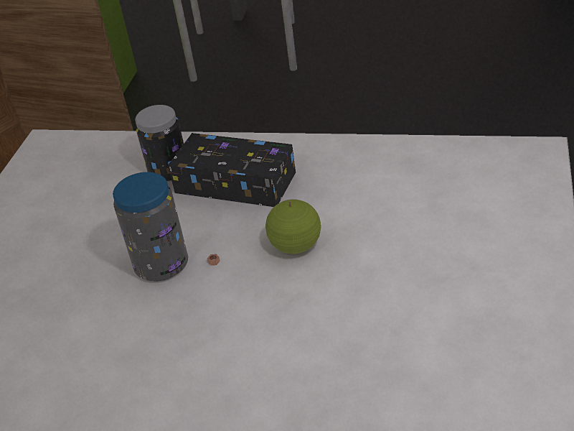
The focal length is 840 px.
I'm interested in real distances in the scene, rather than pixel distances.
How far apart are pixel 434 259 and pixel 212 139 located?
0.438 meters

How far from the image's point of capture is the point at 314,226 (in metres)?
1.222

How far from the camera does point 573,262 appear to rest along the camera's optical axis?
1.179 metres

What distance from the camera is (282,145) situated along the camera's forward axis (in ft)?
4.518

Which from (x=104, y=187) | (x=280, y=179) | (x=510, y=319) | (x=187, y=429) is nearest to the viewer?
(x=187, y=429)

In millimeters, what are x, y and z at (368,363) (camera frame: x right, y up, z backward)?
(105, -192, -1081)

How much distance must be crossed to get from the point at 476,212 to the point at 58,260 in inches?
25.79

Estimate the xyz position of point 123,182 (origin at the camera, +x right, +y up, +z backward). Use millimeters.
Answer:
(-235, 48, -1196)

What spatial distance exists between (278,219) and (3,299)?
0.431 meters

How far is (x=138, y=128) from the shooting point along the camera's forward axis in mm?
1393

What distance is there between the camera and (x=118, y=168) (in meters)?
1.485

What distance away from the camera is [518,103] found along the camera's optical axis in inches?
109.94

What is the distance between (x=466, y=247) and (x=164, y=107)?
55.1 cm

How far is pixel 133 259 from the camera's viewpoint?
1.227 metres

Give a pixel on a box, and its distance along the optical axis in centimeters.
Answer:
[233,169], 134.1 centimeters

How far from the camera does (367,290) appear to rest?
3.881ft

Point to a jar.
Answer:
(158, 138)

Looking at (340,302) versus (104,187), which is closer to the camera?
(340,302)

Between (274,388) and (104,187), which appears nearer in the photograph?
(274,388)
